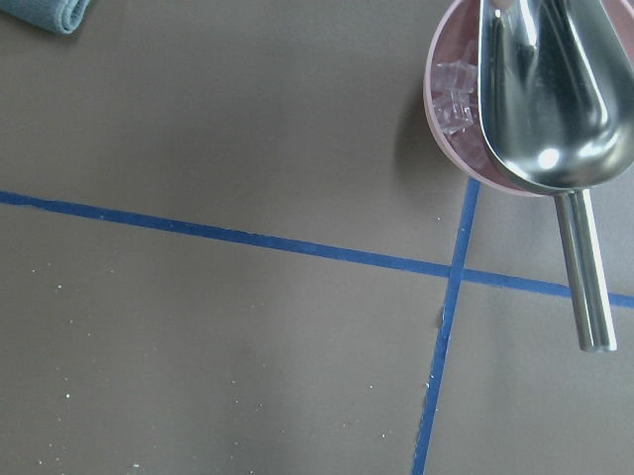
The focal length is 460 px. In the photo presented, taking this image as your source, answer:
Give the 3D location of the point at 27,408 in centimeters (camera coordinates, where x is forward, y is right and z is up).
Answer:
(37.3, -23.8, -14.1)

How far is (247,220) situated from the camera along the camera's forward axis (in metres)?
0.367

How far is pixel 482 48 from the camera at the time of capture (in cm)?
28.1

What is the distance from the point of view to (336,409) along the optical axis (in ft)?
1.236

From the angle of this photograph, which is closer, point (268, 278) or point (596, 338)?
point (596, 338)

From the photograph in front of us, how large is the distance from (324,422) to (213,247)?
170mm

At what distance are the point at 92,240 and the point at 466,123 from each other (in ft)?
0.986

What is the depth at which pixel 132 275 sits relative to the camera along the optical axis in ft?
1.207

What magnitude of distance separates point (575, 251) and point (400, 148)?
15.1 centimetres

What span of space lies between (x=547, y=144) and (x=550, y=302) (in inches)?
6.05

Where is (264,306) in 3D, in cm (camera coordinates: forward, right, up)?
(37.1, -4.4, -5.7)

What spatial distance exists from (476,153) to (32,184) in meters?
0.340

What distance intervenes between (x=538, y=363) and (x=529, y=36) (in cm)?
25.3

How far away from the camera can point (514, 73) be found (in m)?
0.282

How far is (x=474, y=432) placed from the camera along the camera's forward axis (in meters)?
0.380

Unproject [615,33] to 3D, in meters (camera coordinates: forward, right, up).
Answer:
(0.280, 0.183, 0.125)

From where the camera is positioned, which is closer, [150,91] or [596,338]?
[596,338]

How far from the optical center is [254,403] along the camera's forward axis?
375 mm

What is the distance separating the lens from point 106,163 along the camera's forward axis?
36.2 centimetres

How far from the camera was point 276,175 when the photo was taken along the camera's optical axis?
36.5 cm
